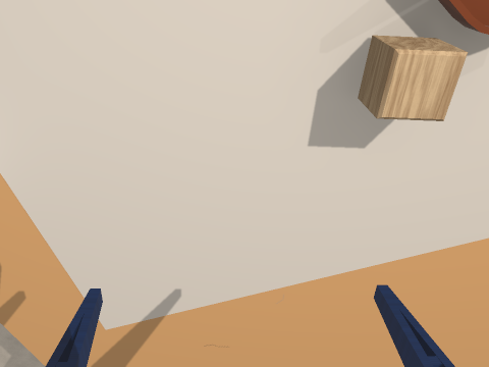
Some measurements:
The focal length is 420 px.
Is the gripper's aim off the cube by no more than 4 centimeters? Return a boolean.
False

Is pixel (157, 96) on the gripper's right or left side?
Left.

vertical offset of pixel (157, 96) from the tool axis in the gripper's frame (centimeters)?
3.1 centimeters up.

